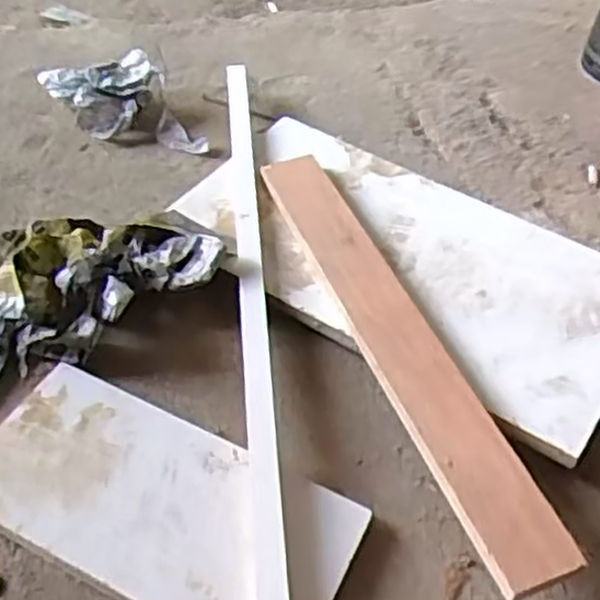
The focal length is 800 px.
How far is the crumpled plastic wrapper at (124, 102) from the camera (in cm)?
86.2
